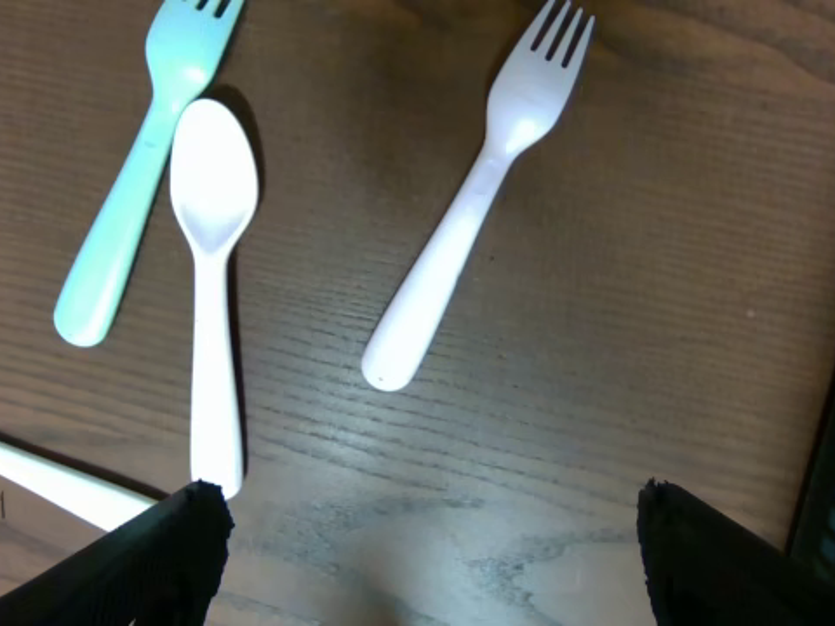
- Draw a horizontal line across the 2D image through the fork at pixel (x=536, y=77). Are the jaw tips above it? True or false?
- false
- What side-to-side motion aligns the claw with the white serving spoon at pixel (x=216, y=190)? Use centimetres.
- left: 7.7 centimetres
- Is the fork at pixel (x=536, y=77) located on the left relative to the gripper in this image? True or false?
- false
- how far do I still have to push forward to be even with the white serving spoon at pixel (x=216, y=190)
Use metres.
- 0.135 metres
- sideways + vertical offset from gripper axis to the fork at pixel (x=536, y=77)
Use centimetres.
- right: 3.8 centimetres, then up: 6.0 centimetres
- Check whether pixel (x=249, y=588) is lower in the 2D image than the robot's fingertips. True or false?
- true
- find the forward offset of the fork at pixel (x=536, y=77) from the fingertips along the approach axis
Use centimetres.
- 14.1 centimetres
